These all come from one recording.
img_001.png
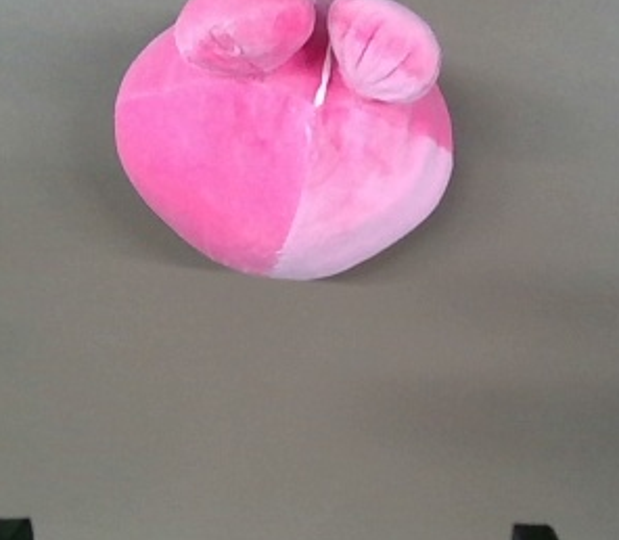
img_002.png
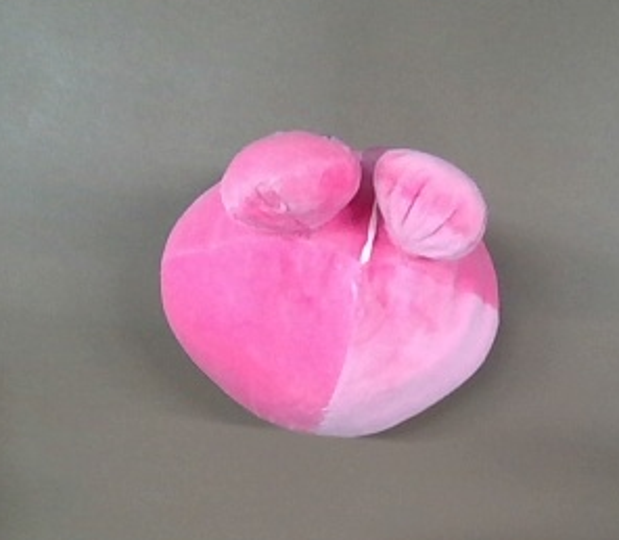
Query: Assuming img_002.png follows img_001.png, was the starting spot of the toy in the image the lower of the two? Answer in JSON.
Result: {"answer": "no"}
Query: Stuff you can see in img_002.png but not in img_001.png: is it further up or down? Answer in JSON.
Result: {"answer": "up"}
